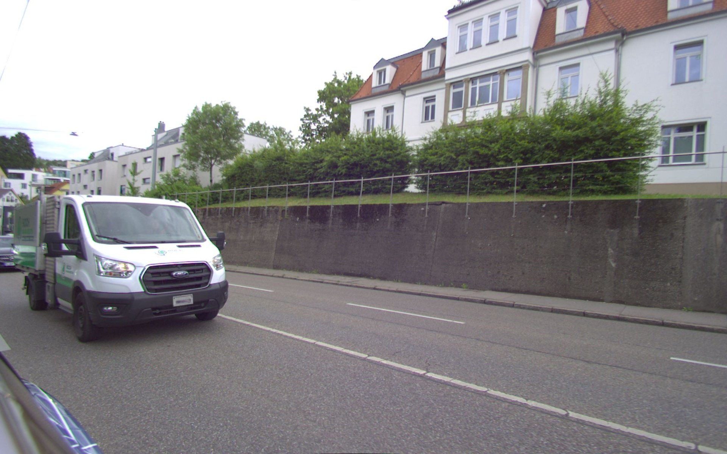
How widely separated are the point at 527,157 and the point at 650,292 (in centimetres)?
614

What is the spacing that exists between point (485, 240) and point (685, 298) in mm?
4804

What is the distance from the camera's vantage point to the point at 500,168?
14109 millimetres

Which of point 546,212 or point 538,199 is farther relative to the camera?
point 538,199

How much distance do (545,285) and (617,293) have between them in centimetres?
164

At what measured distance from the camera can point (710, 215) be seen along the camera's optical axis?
27.6 ft

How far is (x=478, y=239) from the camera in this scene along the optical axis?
1180 cm

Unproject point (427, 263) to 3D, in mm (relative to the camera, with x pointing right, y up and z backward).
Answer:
(2369, -1251, -12809)

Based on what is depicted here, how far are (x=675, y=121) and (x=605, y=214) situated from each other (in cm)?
1019

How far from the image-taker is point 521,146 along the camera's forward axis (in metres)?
13.5

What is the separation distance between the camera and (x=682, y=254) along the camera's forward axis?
8.59 metres

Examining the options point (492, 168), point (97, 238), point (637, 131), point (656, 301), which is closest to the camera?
point (97, 238)

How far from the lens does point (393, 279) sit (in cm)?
1366

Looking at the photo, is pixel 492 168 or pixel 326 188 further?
pixel 326 188

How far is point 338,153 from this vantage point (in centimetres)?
1979

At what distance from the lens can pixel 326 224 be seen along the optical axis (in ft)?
53.8

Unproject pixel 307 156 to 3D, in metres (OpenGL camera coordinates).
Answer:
(-2.92, 3.87, -21.76)

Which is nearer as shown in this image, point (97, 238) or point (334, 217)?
point (97, 238)

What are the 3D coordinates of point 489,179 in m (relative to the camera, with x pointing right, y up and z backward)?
(5.15, 1.77, -14.78)

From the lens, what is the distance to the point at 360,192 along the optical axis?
1829 cm

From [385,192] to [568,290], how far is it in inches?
389

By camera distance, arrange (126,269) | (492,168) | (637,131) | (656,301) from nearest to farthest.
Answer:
(126,269)
(656,301)
(637,131)
(492,168)

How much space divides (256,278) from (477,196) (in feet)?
30.9
